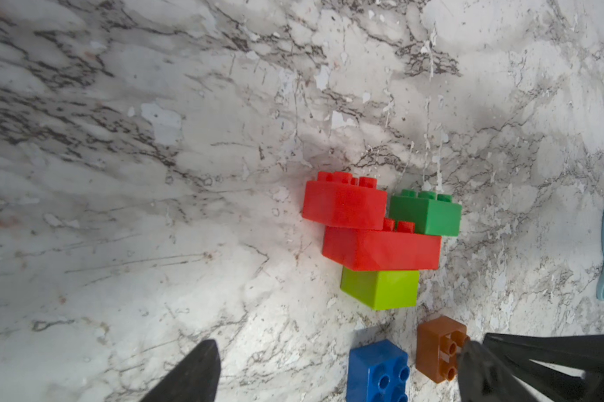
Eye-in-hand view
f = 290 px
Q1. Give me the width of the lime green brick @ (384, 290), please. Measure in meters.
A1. 0.019 meters.

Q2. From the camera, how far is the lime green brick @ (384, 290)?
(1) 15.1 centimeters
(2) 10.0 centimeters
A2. 1

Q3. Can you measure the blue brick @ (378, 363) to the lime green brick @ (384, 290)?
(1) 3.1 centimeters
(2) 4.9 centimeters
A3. 2

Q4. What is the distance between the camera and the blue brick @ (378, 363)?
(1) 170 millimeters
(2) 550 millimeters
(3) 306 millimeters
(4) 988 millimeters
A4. 1

